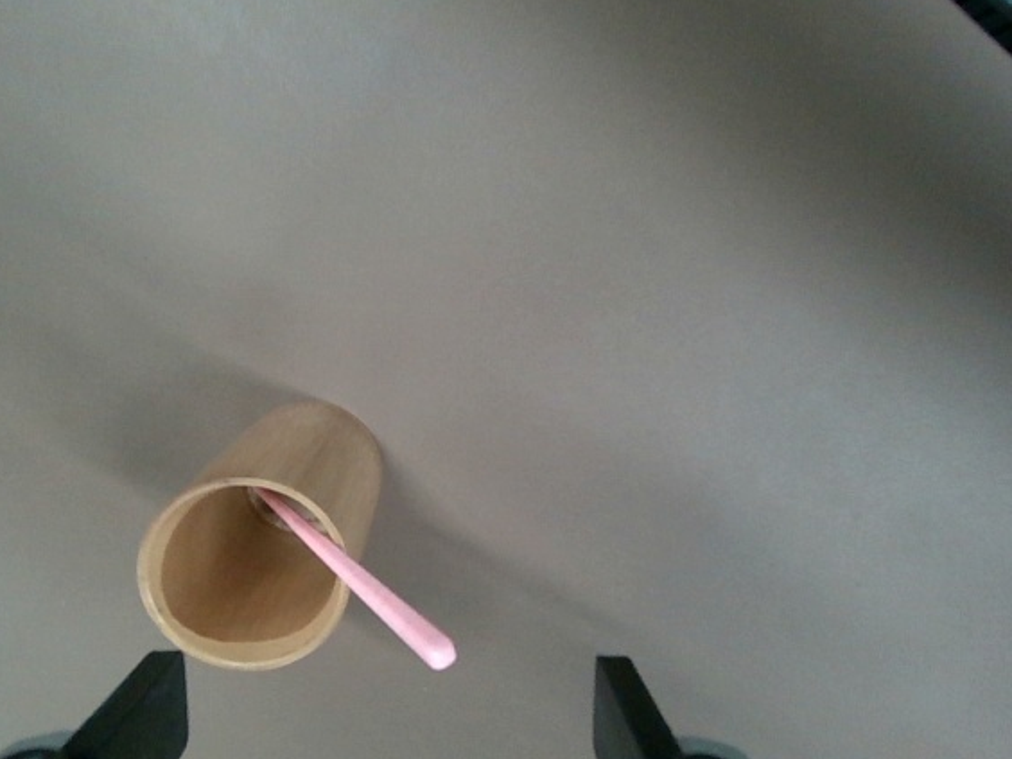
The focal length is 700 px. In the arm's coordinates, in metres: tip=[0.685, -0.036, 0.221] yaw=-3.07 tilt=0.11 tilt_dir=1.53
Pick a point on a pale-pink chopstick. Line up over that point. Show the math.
Pale-pink chopstick: pixel (415, 630)
Where the gripper would land: (402, 615)
Gap right in the image ≈ 0.004 m
Gap up in the image ≈ -0.002 m
Image right, in the arm's axes = (cos(yaw), sin(yaw)) = (cos(-3.07), sin(-3.07)) = (-0.997, -0.072)
Image up, in the arm's axes = (-sin(yaw), cos(yaw)) = (0.072, -0.997)
Move = gap right * image right + gap up * image up = 0.004 * (-0.997, -0.072) + (-0.002) * (0.072, -0.997) = (-0.004, 0.002) m
Target = tip + move = (0.685, -0.036) + (-0.004, 0.002) = (0.681, -0.034) m
Length of the move = sqrt((-0.004)^2 + 0.002^2) = 0.004 m
Already lined up (within 0.02 m)? 0.004 < 0.02, so yes
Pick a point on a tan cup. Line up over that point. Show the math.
Tan cup: pixel (232, 585)
Where the gripper would land: (402, 615)
Gap right in the image ≈ -0.084 m
Gap up in the image ≈ -0.049 m (measured in the arm's xy plane; from this camera angle, the point appears above the landing spot)
Image right, in the arm's axes = (cos(yaw), sin(yaw)) = (cos(-3.07), sin(-3.07)) = (-0.997, -0.072)
Image up, in the arm's axes = (-sin(yaw), cos(yaw)) = (0.072, -0.997)
Move = gap right * image right + gap up * image up = -0.084 * (-0.997, -0.072) + (-0.049) * (0.072, -0.997) = (0.080, 0.055) m
Target = tip + move = (0.685, -0.036) + (0.080, 0.055) = (0.765, 0.019) m
Length of the move = sqrt(0.080^2 + 0.055^2) = 0.097 m
Already lined up (within 0.02 m)? 0.097 >= 0.02, so no
